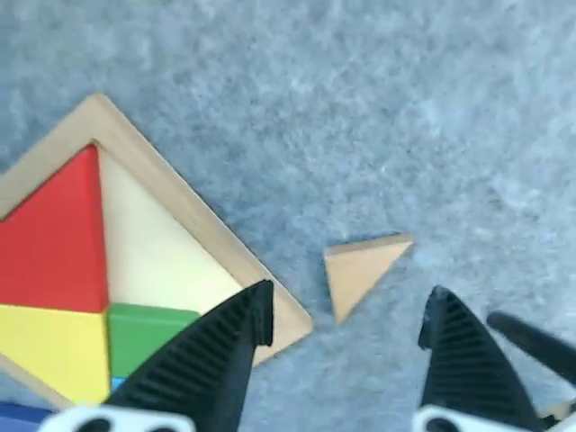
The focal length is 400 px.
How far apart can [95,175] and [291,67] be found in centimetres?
7.8

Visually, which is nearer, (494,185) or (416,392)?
(494,185)

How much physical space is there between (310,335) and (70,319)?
0.101 metres

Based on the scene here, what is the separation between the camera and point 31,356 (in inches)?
6.99

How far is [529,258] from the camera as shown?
0.167 metres

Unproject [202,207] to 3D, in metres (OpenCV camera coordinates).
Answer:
(-0.036, -0.003, 0.148)

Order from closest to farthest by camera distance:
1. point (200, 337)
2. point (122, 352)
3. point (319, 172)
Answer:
1. point (200, 337)
2. point (319, 172)
3. point (122, 352)

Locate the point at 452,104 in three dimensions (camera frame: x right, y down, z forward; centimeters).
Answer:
(5.2, -3.8, 13.8)

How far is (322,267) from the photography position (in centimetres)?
16.8

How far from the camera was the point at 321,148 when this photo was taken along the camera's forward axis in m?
0.145

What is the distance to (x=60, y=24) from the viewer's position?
0.417 feet

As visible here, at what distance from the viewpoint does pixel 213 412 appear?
7.9 cm

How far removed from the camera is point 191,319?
169mm

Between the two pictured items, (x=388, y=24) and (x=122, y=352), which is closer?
(x=388, y=24)

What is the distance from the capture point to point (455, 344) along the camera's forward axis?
96mm

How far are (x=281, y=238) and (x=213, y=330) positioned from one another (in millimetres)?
65

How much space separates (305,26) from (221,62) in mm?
29

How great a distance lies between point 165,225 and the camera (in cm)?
15.6

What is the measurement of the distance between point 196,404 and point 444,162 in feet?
0.374

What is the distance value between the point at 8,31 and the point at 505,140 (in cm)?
16.9

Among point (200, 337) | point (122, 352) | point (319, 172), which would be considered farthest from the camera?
point (122, 352)

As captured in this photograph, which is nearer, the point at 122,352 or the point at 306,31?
the point at 306,31

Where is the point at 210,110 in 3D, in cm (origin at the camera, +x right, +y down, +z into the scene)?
(-3.1, -3.6, 13.9)
